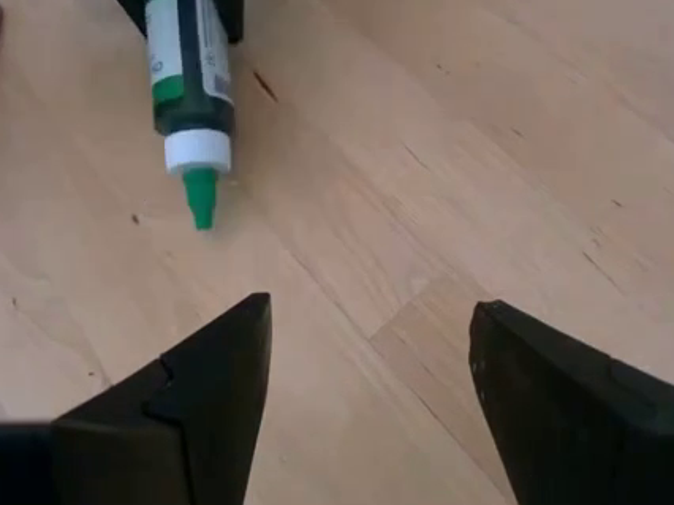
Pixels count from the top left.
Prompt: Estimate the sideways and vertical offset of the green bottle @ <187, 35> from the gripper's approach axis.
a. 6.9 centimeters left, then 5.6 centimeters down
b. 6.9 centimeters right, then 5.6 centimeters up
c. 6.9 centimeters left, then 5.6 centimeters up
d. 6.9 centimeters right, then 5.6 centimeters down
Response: c.

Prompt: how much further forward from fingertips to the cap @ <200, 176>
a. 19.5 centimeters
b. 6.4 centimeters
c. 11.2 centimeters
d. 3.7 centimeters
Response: c.

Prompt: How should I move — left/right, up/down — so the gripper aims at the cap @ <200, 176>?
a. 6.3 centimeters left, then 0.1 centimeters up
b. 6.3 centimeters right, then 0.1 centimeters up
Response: a.

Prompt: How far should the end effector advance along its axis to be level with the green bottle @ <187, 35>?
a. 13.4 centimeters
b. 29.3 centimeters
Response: a.

